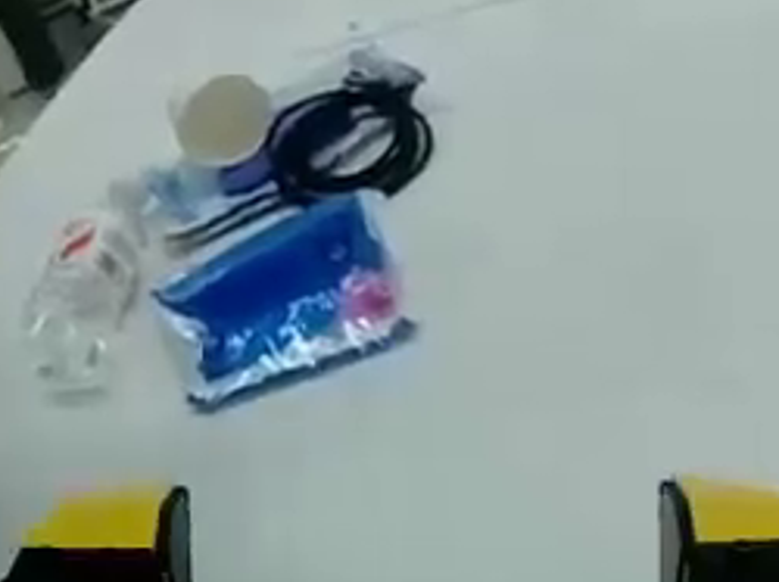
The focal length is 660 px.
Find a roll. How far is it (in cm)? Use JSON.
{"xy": [229, 126], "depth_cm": 45.8}
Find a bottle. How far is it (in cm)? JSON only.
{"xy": [79, 294], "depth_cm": 38.6}
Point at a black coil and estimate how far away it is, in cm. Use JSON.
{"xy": [353, 138], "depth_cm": 45.7}
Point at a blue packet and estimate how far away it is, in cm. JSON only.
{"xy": [288, 303], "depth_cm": 34.2}
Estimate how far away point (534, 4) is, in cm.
53.6
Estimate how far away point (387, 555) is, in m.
0.24
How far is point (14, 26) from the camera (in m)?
3.30
